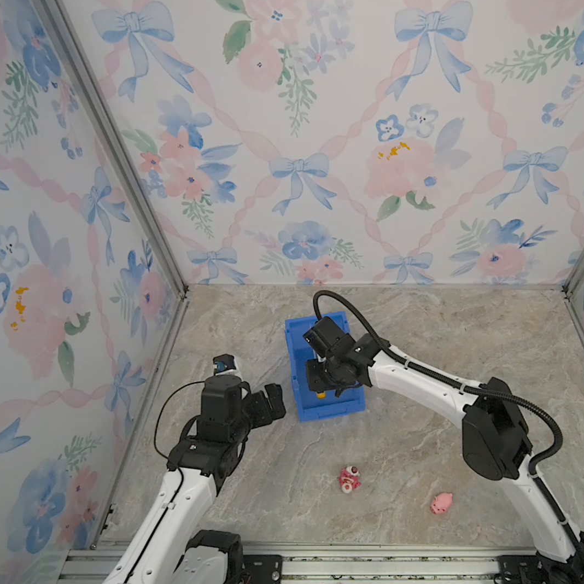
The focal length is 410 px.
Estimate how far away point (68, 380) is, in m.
0.768
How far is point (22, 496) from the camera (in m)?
0.655
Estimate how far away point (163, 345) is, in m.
1.154
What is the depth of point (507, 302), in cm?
119.0
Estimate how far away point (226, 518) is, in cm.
82.5
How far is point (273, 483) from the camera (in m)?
0.870
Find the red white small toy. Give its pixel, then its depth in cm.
(349, 479), 82.9 cm
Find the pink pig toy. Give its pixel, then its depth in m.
(441, 503), 0.823 m
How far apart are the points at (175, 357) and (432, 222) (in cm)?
77.0
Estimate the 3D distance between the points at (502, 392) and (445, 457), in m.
0.378
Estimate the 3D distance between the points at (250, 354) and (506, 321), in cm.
70.9
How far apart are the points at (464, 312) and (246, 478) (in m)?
0.723
